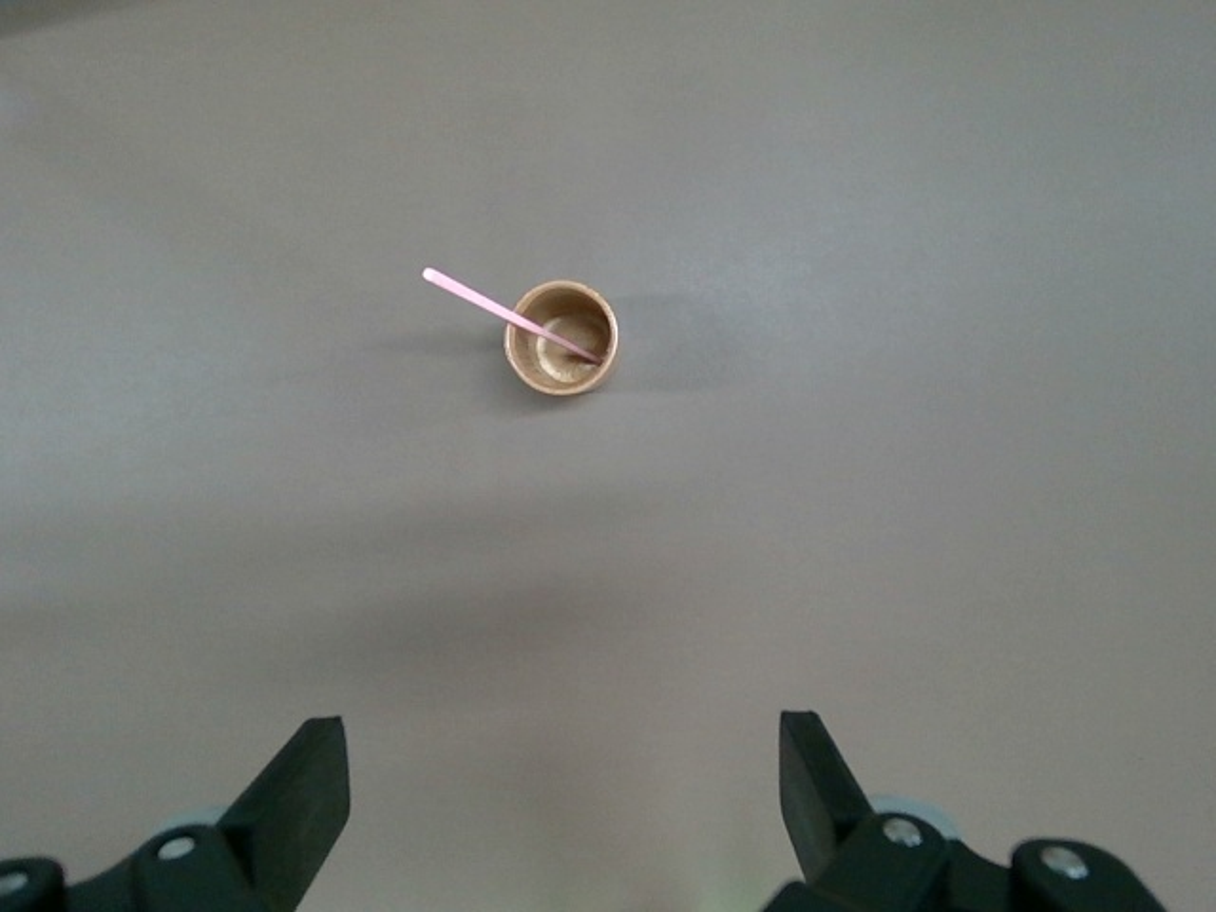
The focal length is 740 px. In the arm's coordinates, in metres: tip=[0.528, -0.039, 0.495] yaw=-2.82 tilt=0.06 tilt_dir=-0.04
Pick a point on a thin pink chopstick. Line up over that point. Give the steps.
Thin pink chopstick: at (517, 322)
Spot straight below the gripper: (629, 473)
Offset right in the picture ~ -0.075 m
Offset up in the picture ~ 0.123 m
Picture right, in the arm's axes = (cos(yaw), sin(yaw)) = (cos(-2.82), sin(-2.82)) = (-0.949, -0.316)
Picture up, in the arm's axes = (-sin(yaw), cos(yaw)) = (0.316, -0.949)
Move = offset right * picture right + offset up * picture up = -0.075 * (-0.949, -0.316) + 0.123 * (0.316, -0.949) = (0.110, -0.093) m
New position = tip + move = (0.528, -0.039) + (0.110, -0.093) = (0.638, -0.132) m
Distance to move = sqrt(0.110**2 + (-0.093)**2) = 0.144 m
Already lined up (within 0.02 m)? 0.144 >= 0.02, so no
